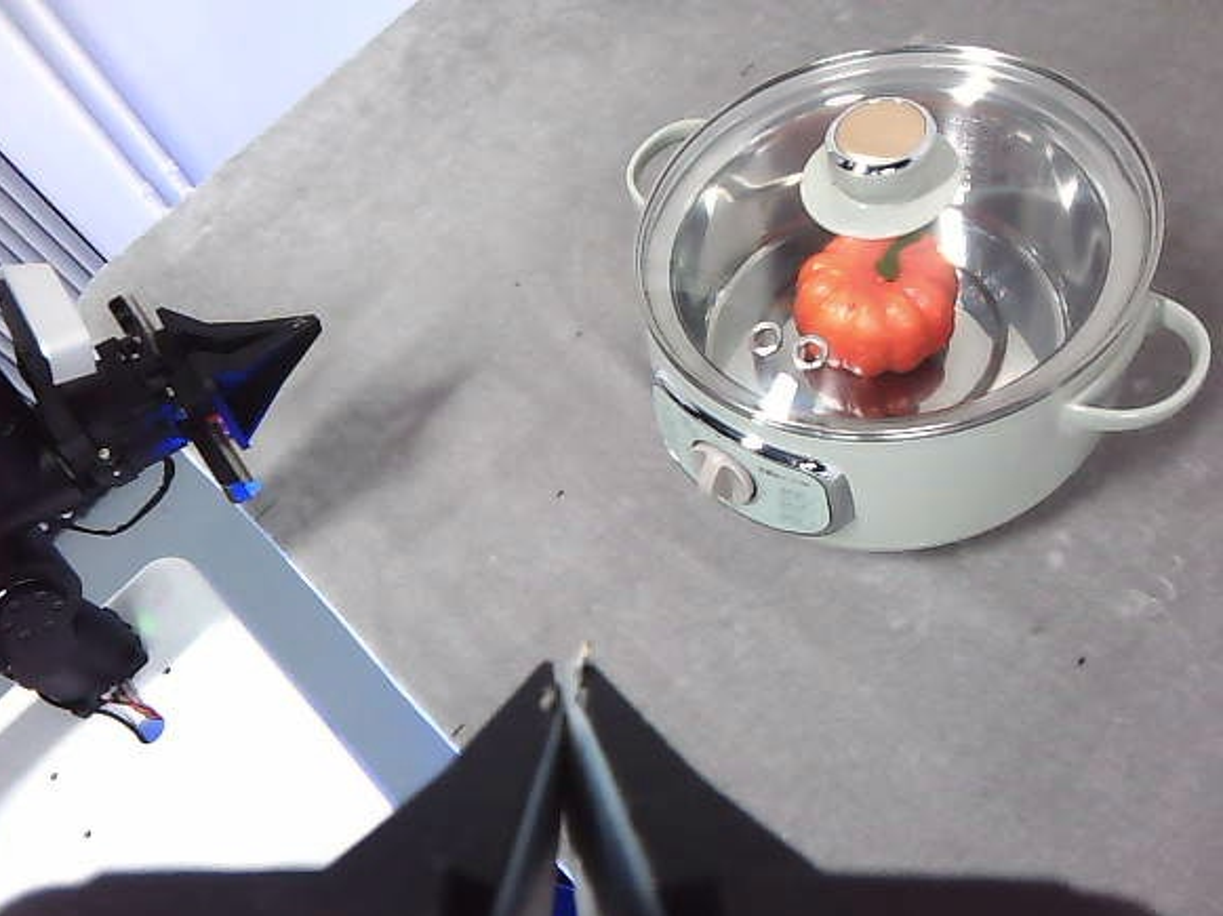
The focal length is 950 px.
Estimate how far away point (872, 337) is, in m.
0.483
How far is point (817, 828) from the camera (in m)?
0.469
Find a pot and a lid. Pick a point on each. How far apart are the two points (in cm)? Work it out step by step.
Pot: pixel (887, 474), depth ≈ 44.3 cm
Lid: pixel (885, 171), depth ≈ 41.1 cm
Difference in the image plane ≈ 13.0 cm
Depth difference = 44.3 - 41.1 = 3.2 cm
Straight-line distance = √(difference in the image plane² + depth difference²) = √(13.0² + 3.2²) = 13.4 cm
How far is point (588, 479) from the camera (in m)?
0.595
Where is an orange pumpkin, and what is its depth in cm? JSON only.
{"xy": [880, 302], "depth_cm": 47.7}
